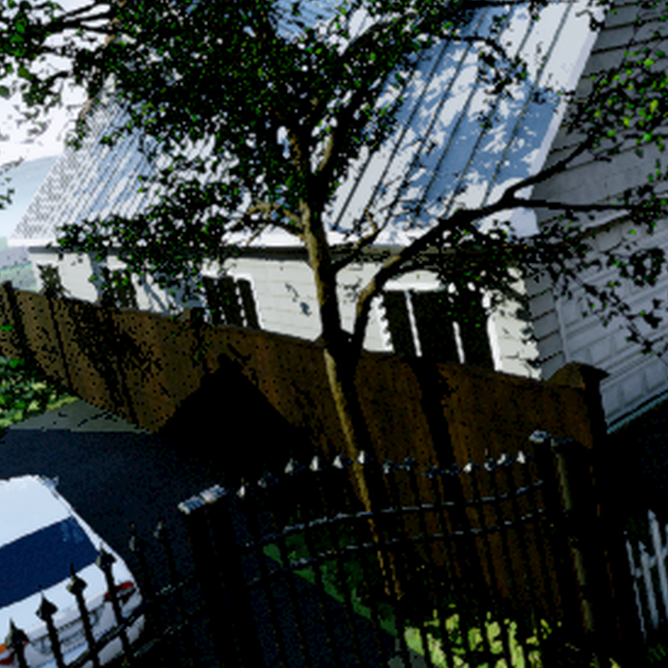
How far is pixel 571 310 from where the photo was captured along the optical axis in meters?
9.97

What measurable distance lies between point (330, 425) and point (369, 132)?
14.2 feet

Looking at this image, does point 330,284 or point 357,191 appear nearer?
point 330,284

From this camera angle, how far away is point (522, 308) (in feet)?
30.6

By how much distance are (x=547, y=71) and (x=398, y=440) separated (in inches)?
179

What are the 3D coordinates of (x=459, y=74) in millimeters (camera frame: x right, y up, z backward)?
(1617, 3502, -10449)

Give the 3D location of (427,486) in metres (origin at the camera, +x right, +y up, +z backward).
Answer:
(0.88, -1.50, -8.67)

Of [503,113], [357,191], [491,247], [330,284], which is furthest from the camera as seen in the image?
[357,191]

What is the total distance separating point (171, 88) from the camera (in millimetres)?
6177

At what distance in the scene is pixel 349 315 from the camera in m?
11.7

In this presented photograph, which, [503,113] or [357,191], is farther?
[357,191]

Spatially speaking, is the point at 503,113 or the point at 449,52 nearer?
the point at 503,113

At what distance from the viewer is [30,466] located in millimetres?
13537

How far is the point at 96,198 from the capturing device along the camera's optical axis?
18.4m

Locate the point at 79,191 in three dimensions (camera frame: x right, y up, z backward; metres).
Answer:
(-6.87, 3.87, -19.87)

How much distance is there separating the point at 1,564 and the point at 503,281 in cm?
707

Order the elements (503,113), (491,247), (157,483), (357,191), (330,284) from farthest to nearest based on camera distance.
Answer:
(157,483)
(357,191)
(503,113)
(491,247)
(330,284)

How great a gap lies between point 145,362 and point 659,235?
811 cm

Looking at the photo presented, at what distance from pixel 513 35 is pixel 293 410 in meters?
5.54

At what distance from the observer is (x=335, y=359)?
789cm

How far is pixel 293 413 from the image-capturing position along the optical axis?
1024cm

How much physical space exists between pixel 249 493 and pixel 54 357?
1402 cm

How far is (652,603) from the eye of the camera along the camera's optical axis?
7655mm
